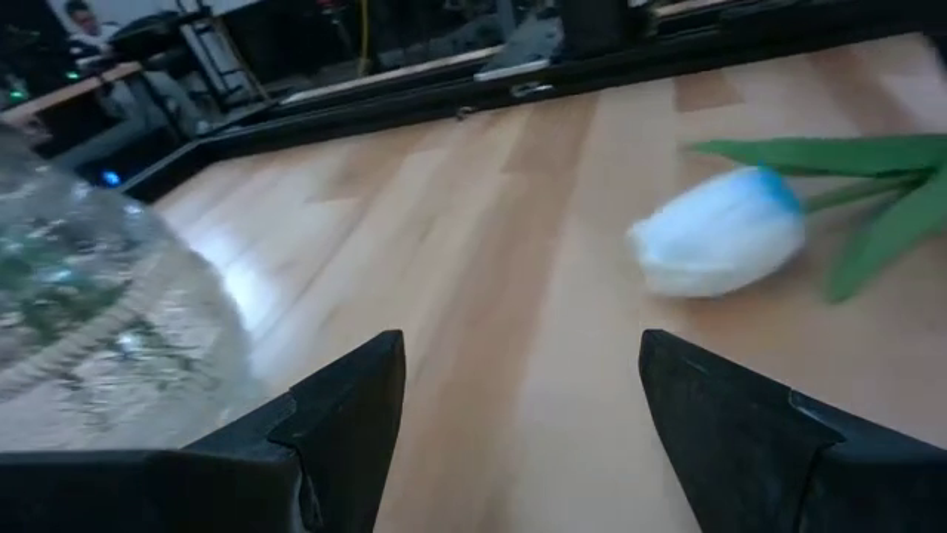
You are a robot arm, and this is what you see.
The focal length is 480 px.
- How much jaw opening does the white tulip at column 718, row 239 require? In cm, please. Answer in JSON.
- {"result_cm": 3.2}
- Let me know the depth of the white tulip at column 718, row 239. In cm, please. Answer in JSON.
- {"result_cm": 13.3}
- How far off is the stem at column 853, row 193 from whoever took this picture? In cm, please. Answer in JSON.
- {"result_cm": 15.8}
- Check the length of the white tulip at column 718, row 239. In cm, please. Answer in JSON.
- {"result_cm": 4.6}
